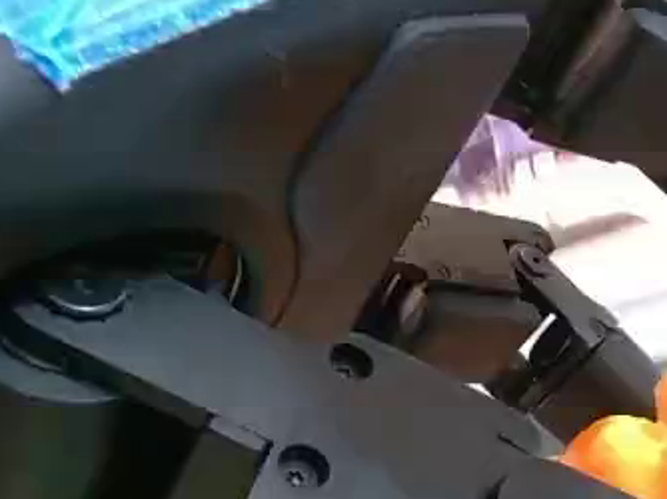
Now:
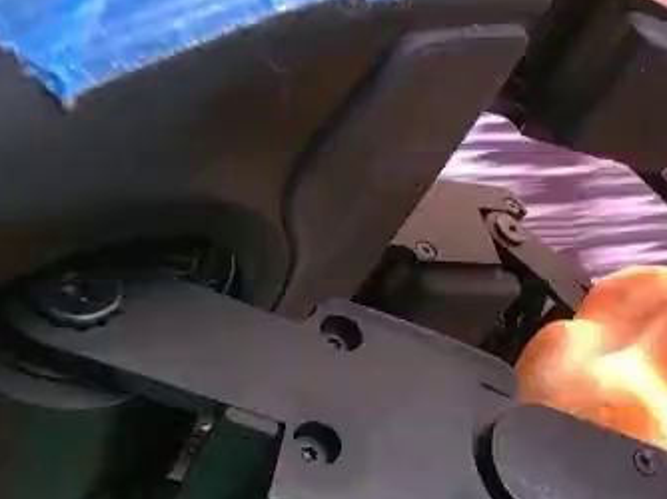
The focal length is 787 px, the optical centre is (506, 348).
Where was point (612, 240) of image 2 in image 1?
hidden
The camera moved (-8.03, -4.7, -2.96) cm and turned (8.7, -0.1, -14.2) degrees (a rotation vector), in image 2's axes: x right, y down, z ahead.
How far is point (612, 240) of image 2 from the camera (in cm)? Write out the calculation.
Same point in image 1: hidden, so can't triangulate
Depth ≈ 116.8 cm
